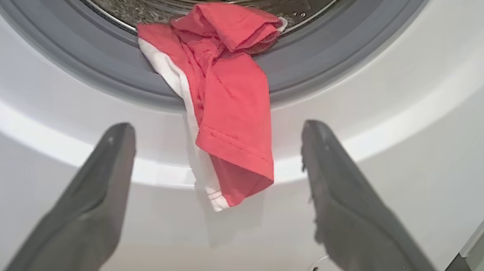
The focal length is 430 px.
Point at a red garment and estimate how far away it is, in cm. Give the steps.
Location: (199, 49)
Endpoints: (199, 4), (273, 172)
Span in pixels = sqrt((273 - 199)^2 + (172 - 4)^2) = 184 px
True span: about 15.4 cm
Depth = focal length * true span / span in pixels = 430 * 15.4 / 184 = 36.0 cm
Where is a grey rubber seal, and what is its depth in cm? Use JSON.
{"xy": [56, 20], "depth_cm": 31.7}
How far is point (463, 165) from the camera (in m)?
0.387
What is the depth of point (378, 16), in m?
0.315
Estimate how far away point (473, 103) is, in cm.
34.1
